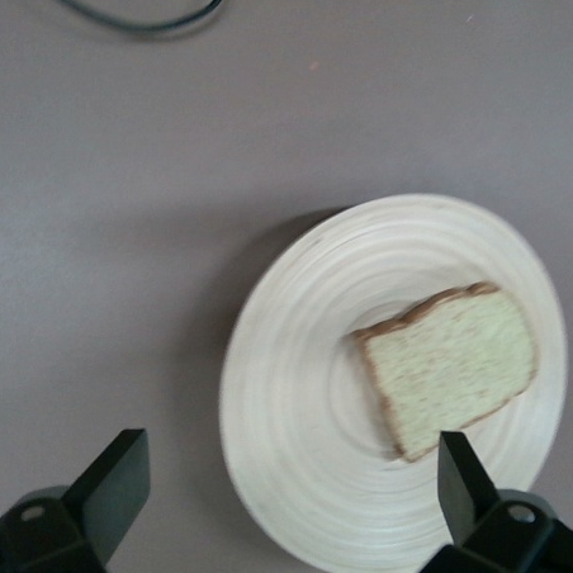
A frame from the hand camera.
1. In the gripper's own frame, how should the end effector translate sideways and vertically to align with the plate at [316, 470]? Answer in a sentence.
To center the plate at [316, 470] on the tool axis, the gripper moves 0.3 centimeters to the right and 11.1 centimeters down.
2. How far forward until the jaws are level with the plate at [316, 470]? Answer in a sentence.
The remaining forward travel before the fingers are even with the plate at [316, 470] is 21.2 centimeters.
